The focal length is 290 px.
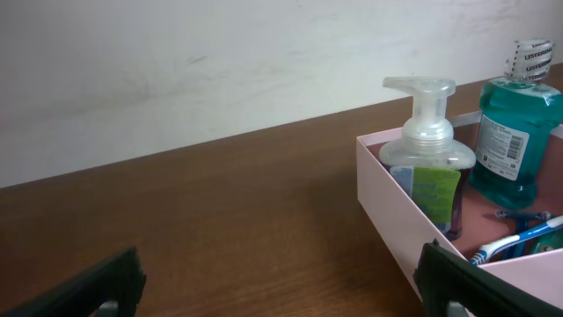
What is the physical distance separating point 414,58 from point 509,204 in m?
0.406

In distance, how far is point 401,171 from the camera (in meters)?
0.268

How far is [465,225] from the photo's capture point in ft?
1.016

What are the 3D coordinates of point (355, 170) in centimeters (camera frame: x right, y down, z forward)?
(11.4, 1.7, 43.9)

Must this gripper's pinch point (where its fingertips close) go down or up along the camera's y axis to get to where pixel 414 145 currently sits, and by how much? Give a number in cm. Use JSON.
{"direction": "up", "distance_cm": 4.6}

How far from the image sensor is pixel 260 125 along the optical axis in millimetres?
627

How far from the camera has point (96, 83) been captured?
53.0 cm

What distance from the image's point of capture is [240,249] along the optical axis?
337mm

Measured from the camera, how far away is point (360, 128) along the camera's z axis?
22.09 inches

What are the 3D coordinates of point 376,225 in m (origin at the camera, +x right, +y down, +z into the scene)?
(0.109, 0.077, 0.330)

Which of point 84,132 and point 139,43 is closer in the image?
point 139,43

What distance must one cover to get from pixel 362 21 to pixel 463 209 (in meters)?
0.409

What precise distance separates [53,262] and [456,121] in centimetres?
54.0

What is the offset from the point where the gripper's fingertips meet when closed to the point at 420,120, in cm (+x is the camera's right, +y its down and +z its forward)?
(12.4, -6.8, 15.6)

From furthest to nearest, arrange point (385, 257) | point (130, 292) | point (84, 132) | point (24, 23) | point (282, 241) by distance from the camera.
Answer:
point (84, 132) > point (24, 23) > point (282, 241) > point (385, 257) > point (130, 292)

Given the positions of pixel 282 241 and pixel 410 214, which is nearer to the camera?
pixel 410 214

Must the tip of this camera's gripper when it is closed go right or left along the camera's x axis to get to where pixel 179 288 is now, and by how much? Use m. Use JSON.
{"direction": "left", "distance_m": 0.108}

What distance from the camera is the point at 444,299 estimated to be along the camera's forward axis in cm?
8.1

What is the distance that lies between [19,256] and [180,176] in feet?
0.786

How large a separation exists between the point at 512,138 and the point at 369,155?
143 mm

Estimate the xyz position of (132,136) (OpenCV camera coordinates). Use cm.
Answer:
(-30.8, -4.8, 58.7)

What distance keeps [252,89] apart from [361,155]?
1.087ft

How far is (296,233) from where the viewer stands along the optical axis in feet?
1.128

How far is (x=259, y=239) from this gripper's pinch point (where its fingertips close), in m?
0.260

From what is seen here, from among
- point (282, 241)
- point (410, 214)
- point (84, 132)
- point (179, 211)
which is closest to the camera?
point (410, 214)

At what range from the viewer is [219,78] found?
56.7cm

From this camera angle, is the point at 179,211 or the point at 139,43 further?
the point at 139,43
